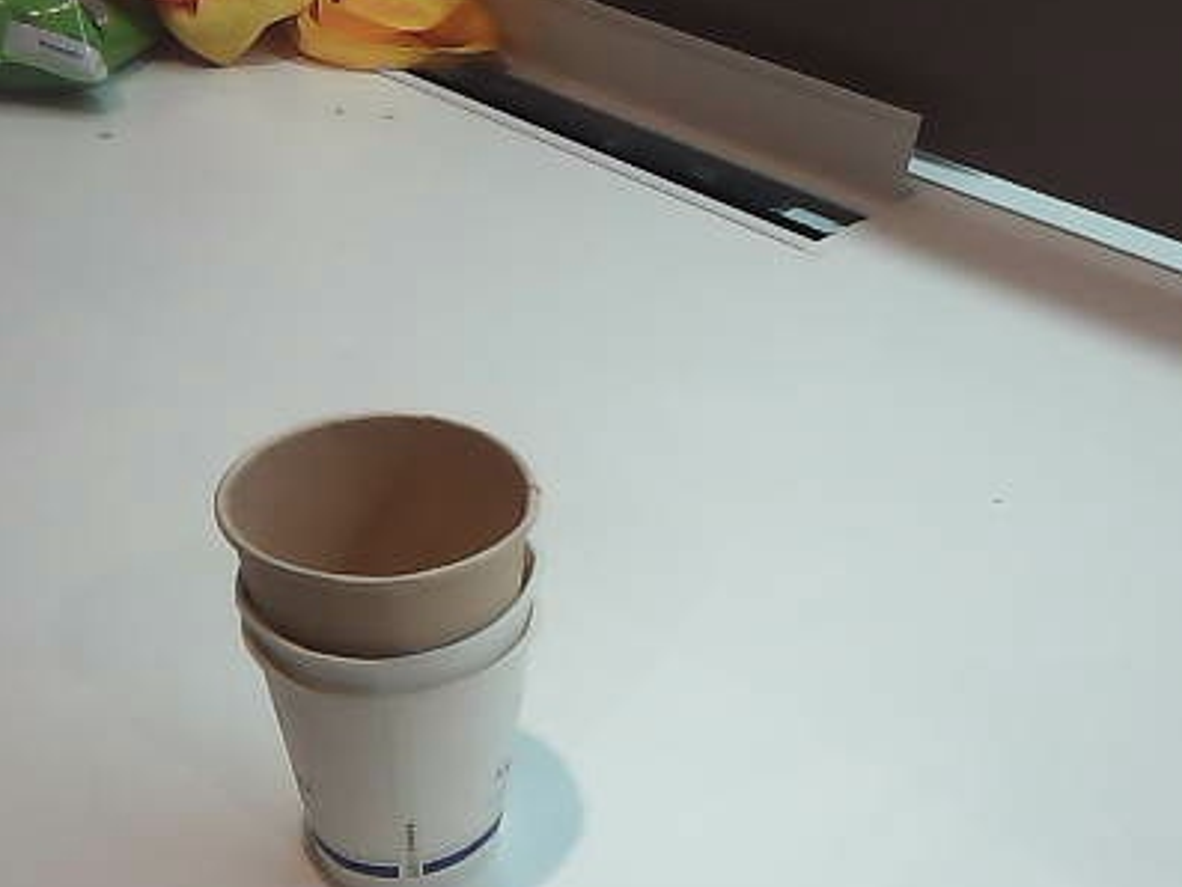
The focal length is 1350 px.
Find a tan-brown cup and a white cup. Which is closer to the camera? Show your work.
Tan-brown cup: pixel (376, 531), depth ≈ 37.2 cm
White cup: pixel (397, 739), depth ≈ 33.7 cm
Comparison: 33.7 < 37.2
Answer: white cup
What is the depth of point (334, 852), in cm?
37.6
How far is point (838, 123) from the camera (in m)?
0.850
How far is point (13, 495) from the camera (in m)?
0.512
